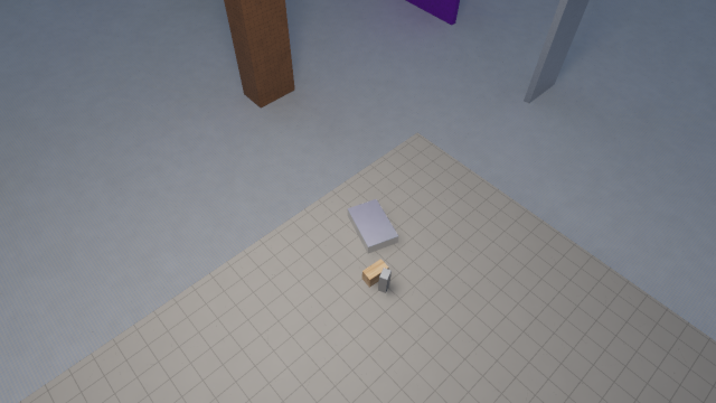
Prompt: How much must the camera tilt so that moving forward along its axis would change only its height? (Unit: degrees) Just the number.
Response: 39

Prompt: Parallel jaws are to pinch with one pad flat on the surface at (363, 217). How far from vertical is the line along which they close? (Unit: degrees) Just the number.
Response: 0

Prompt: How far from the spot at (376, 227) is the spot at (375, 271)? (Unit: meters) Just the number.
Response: 0.125

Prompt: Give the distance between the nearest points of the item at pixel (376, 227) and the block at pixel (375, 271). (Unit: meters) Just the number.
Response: 0.043

